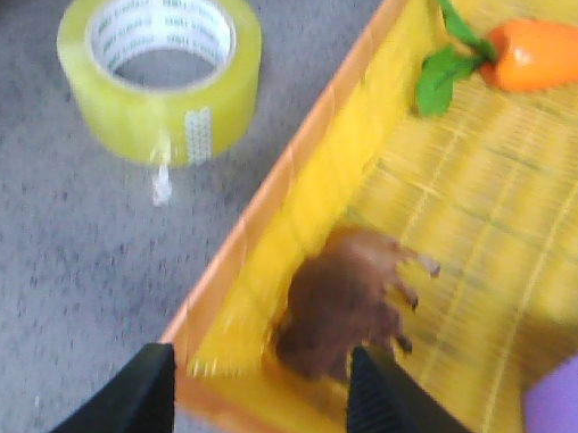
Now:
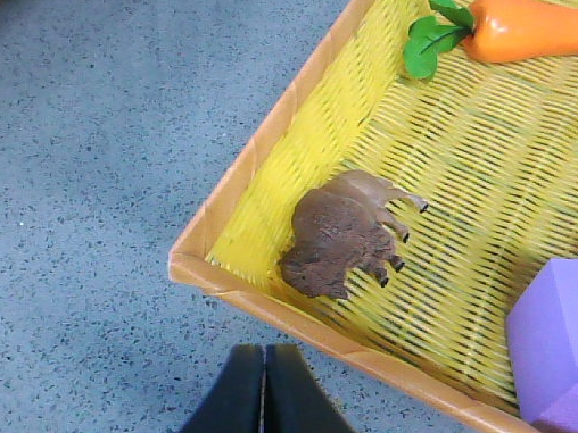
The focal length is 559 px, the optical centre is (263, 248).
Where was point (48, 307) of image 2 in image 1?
[22, 386]
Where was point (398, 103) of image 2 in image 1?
[409, 140]
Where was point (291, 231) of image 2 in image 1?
[288, 300]
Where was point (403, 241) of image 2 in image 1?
[411, 309]
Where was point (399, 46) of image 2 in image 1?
[411, 80]
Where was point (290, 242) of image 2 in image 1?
[286, 314]
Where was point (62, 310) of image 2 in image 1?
[37, 390]
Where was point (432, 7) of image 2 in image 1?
[449, 34]
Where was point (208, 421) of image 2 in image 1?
on the gripper
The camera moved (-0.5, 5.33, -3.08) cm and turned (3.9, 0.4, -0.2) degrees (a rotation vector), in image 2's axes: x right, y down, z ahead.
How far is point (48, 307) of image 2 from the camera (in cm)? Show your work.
Same point in image 1: (22, 386)
Lens distortion: small
Without the rotation = (22, 386) rotated by (-3.9, -0.4, 0.2) degrees = (12, 427)
Shift in y = 427 - 307 = 120 px
Pixels from centre = 427 - 248 = 179 px
Depth = (focal length × move down - pixels from centre × move ahead) / shift = (559 × 5.33 - 179 × (-3.08)) / 120 = (2979.47 - (-551.32)) / 120 = 3530.79 / 120 = 29.4 cm
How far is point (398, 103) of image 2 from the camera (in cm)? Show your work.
Same point in image 1: (409, 140)
Lens distortion: small
Without the rotation = (409, 140) rotated by (-3.9, -0.4, 0.2) degrees = (404, 180)
Shift in y = 180 - 103 = 77 px
Pixels from centre = 180 - 248 = -68 px
Depth = (focal length × move down - pixels from centre × move ahead) / shift = (559 × 5.33 - (-68) × (-3.08)) / 77 = (2979.47 - 209.44) / 77 = 2770.03 / 77 = 36.0 cm
